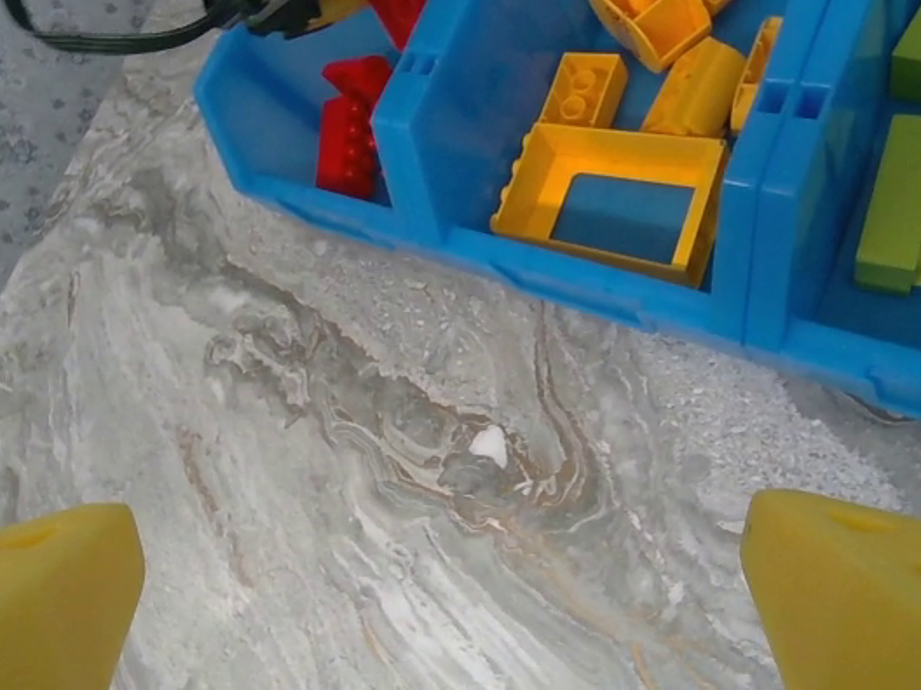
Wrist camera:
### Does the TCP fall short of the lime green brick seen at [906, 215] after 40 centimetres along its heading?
No

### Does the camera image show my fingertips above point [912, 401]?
No

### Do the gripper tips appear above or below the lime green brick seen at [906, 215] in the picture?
Below

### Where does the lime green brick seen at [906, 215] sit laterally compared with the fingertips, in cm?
17.6 right

